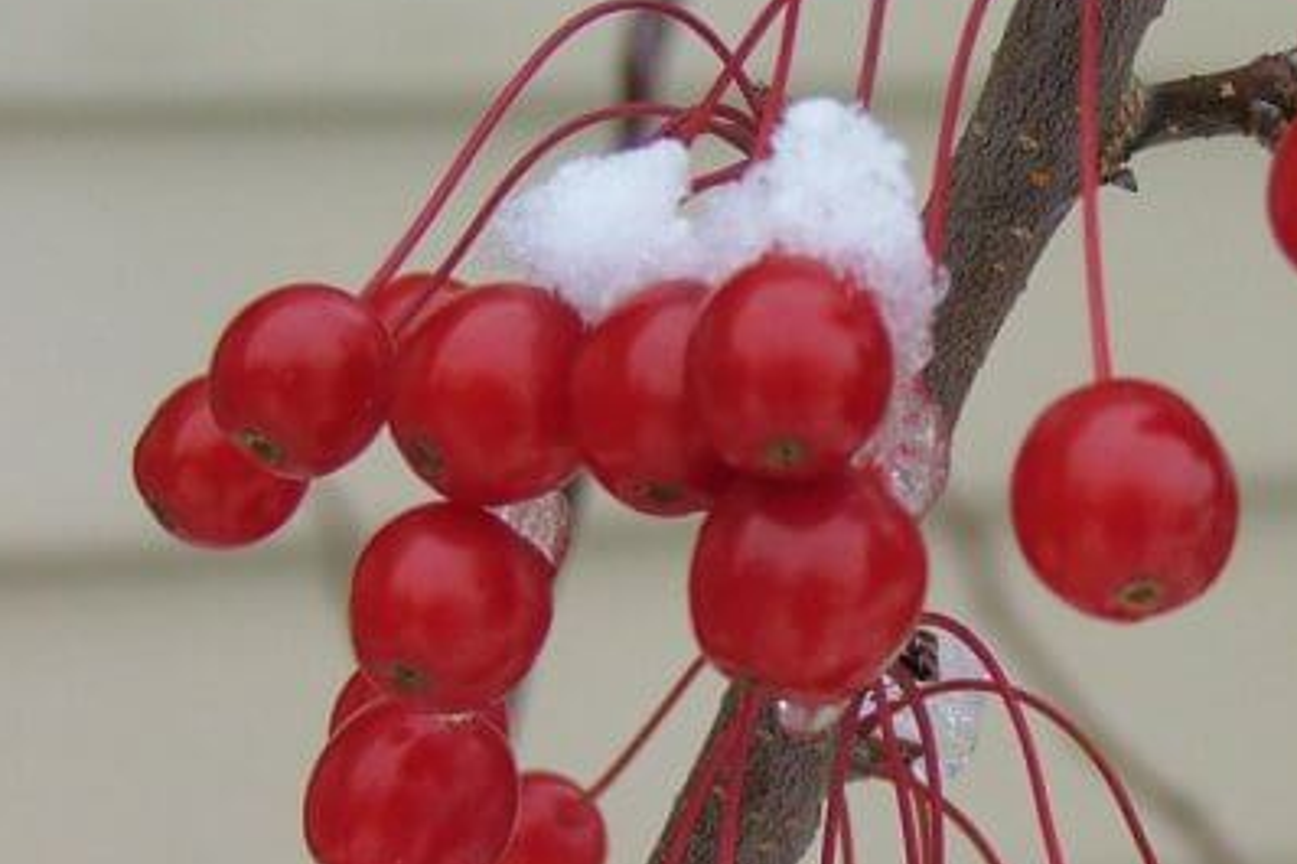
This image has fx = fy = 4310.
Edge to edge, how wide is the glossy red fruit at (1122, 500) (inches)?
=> About 0.4in
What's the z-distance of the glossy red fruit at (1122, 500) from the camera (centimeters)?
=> About 19.0cm
